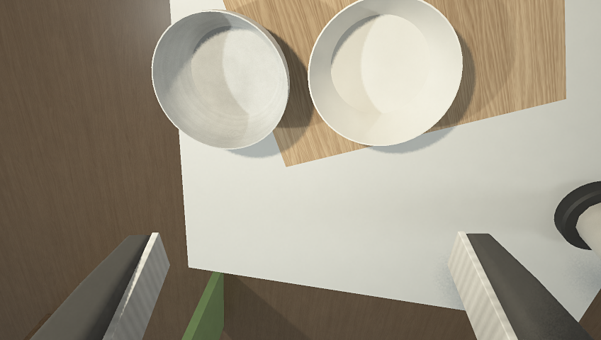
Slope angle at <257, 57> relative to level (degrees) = 0
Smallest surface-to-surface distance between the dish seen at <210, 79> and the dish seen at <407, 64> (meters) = 0.019
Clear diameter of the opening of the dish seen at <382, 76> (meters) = 0.144
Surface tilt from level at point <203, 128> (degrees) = 77
